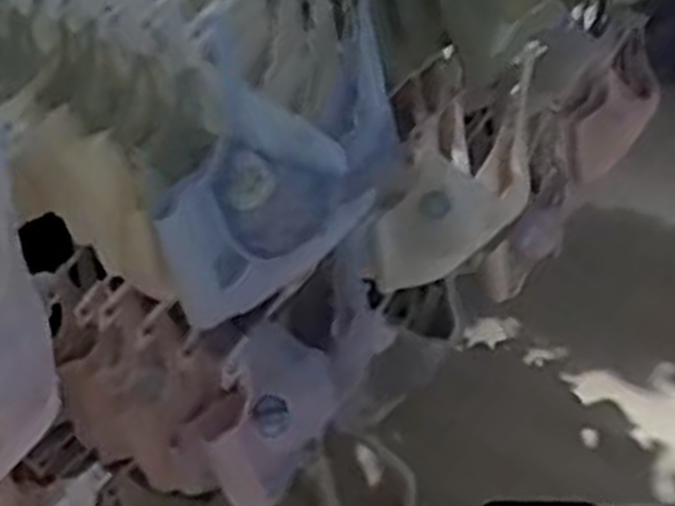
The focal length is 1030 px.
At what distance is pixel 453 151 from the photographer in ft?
4.46

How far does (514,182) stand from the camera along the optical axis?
4.234 ft

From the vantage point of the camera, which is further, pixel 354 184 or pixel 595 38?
pixel 595 38

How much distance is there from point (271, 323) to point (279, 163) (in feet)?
0.73

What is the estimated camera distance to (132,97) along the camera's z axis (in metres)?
0.79

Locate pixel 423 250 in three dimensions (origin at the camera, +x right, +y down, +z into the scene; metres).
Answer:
(0.105, -0.004, 1.279)

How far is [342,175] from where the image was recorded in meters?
0.81

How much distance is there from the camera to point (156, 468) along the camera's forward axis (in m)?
1.08

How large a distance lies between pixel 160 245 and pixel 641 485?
1316 mm

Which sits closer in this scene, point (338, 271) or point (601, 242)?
point (338, 271)

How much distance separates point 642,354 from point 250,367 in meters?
1.43

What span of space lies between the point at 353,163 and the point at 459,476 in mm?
1113

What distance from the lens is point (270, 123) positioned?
0.78 metres

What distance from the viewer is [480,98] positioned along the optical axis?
1614mm

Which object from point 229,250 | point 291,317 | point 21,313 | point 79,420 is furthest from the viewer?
point 79,420

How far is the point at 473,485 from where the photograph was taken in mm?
1822

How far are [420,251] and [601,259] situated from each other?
3.527 ft

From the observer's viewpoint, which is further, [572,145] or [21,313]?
[572,145]

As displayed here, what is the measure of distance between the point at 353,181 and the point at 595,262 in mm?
1498

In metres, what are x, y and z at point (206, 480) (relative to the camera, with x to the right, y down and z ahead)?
(-0.131, 0.226, 1.020)

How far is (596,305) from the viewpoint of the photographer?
219.1 centimetres

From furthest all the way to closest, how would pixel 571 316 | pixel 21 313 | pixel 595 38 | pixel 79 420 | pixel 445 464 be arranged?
pixel 571 316
pixel 445 464
pixel 595 38
pixel 79 420
pixel 21 313

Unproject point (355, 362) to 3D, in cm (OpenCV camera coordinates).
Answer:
(1.8, 11.1, 105.0)
